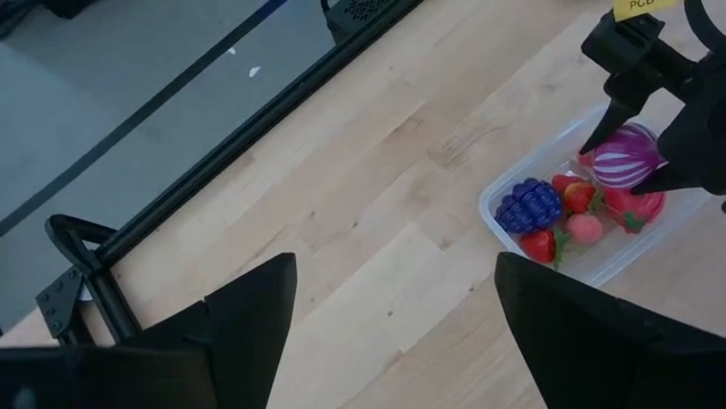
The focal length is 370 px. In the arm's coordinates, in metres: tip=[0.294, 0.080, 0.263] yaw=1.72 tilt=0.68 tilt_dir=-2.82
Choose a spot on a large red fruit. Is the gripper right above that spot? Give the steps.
Large red fruit: at (633, 210)
Going straight down, the gripper lands at: (415, 311)
Gap right in the image ~ 0.195 m
Gap up in the image ~ 0.080 m
Image right, in the arm's axes = (cos(yaw), sin(yaw)) = (cos(1.72), sin(1.72)) = (-0.149, 0.989)
Image up, in the arm's axes = (-sin(yaw), cos(yaw)) = (-0.989, -0.149)
Move = gap right * image right + gap up * image up = 0.195 * (-0.149, 0.989) + 0.080 * (-0.989, -0.149) = (-0.108, 0.181) m
Goal = tip + move = (0.294, 0.080) + (-0.108, 0.181) = (0.186, 0.261) m
Distance to move = sqrt((-0.108)**2 + 0.181**2) = 0.211 m
Lined up (within 0.02 m)? 0.211 >= 0.02, so no
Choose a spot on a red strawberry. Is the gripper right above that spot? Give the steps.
Red strawberry: at (579, 194)
Going straight down, the gripper lands at: (415, 311)
Gap right in the image ~ 0.153 m
Gap up in the image ~ 0.097 m
Image right, in the arm's axes = (cos(yaw), sin(yaw)) = (cos(1.72), sin(1.72)) = (-0.149, 0.989)
Image up, in the arm's axes = (-sin(yaw), cos(yaw)) = (-0.989, -0.149)
Move = gap right * image right + gap up * image up = 0.153 * (-0.149, 0.989) + 0.097 * (-0.989, -0.149) = (-0.119, 0.137) m
Goal = tip + move = (0.294, 0.080) + (-0.119, 0.137) = (0.175, 0.217) m
Distance to move = sqrt((-0.119)**2 + 0.137**2) = 0.181 m
Lined up (within 0.02 m)? 0.181 >= 0.02, so no
